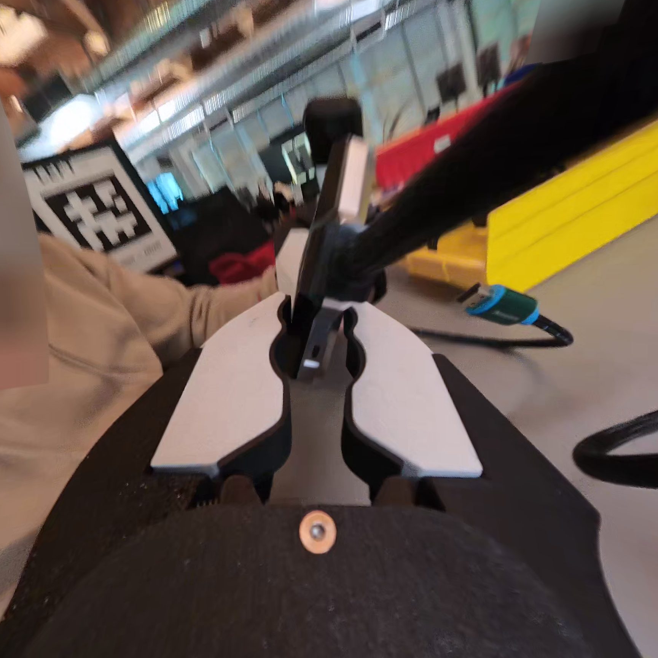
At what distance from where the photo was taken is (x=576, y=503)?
0.529ft

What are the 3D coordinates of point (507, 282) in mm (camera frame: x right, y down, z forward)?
(176, -47, 307)

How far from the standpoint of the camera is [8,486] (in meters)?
0.22

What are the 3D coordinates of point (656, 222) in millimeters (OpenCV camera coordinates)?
(344, -113, 330)

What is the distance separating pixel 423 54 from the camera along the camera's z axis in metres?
4.81

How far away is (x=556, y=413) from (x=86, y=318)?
44.6 cm

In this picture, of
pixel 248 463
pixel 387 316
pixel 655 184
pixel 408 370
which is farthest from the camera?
pixel 655 184

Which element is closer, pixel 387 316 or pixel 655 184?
pixel 387 316

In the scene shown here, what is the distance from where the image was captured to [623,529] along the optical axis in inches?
5.86

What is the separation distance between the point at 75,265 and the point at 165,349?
15.5cm

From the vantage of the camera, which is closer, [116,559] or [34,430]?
[116,559]

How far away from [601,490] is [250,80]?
20.643 feet

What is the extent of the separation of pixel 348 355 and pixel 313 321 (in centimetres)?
1.7

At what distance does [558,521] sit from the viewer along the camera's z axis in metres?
0.06

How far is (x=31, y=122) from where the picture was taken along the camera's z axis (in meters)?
3.23

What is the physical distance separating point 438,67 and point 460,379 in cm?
658.2

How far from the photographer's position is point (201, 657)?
3.9 cm

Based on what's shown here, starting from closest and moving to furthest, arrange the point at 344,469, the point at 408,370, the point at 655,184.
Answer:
the point at 408,370 < the point at 344,469 < the point at 655,184

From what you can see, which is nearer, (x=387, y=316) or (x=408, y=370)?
(x=408, y=370)

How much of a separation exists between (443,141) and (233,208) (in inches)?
33.76

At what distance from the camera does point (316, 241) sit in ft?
0.32

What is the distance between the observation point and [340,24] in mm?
4409

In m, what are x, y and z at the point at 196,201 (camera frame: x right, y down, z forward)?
(-0.529, -0.513, 1.184)
